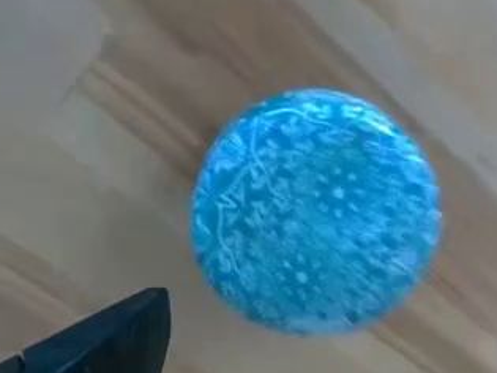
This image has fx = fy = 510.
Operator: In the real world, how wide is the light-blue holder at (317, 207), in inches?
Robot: roughly 2.4in
